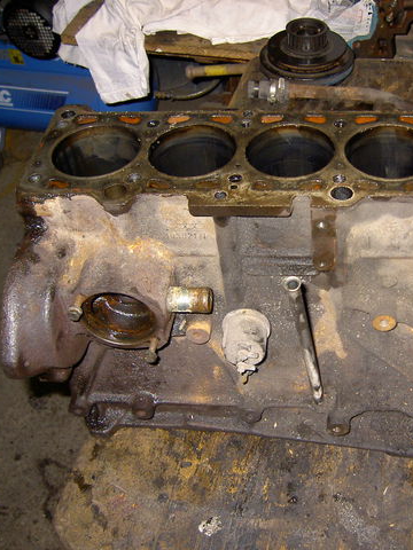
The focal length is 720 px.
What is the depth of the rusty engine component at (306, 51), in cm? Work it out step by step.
Opposite edges: (259, 55), (354, 55)
Physical span ≈ 16.1 cm
Span in the image = 354 - 259 = 95 px
Distance from the camera = focal length · physical span / span in the image = 720 · 16.1 / 95 = 122.0 cm
